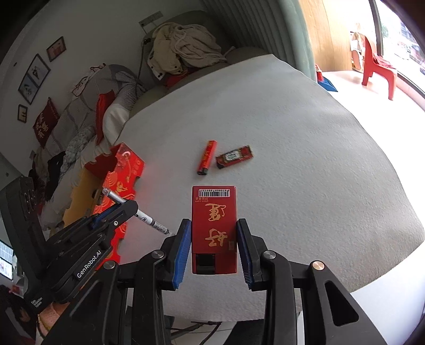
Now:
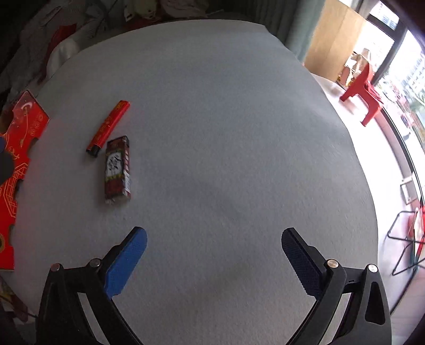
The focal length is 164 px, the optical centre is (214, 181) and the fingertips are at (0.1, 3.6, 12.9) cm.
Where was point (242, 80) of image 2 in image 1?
[276, 109]
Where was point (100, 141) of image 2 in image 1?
[206, 164]
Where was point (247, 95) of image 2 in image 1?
[282, 117]
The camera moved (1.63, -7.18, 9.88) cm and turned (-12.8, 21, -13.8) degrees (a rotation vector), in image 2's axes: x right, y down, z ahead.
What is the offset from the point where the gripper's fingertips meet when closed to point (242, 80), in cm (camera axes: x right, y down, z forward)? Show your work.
Same point in image 1: (276, 109)
Lens distortion: too large to triangulate
Depth by eye ≈ 22.7 cm
Right of the camera ≈ 4.5 cm
Down from the camera ≈ -16.3 cm
From the fingertips = (right, down, depth) − fingertips = (4.5, -16.3, 22.7) − (0.1, 3.6, 12.9) = (4.4, -19.9, 9.8) cm
Is that point where the fingertips would close? no
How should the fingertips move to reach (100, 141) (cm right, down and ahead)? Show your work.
Same point in image 1: (206, 164)
Lens distortion: too large to triangulate
Depth by eye ≈ 16.4 cm
Right of the camera ≈ -14.2 cm
Down from the camera ≈ -4.9 cm
From the fingertips = (right, down, depth) − fingertips = (-14.2, -4.9, 16.4) − (0.1, 3.6, 12.9) = (-14.3, -8.5, 3.5) cm
Is that point where the fingertips would close? no
